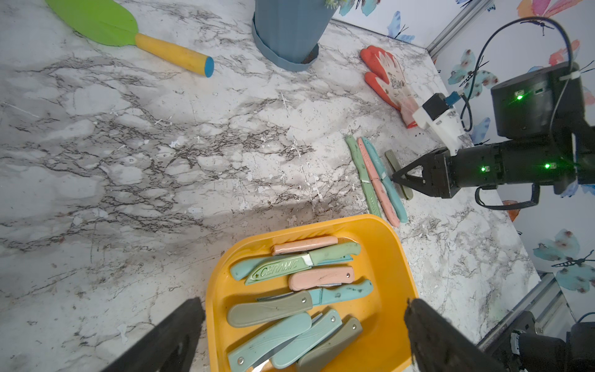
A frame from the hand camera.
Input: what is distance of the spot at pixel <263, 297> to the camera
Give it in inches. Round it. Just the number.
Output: 10
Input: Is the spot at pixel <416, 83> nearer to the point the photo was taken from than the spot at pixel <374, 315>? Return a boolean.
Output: False
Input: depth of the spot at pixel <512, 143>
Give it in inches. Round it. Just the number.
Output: 10
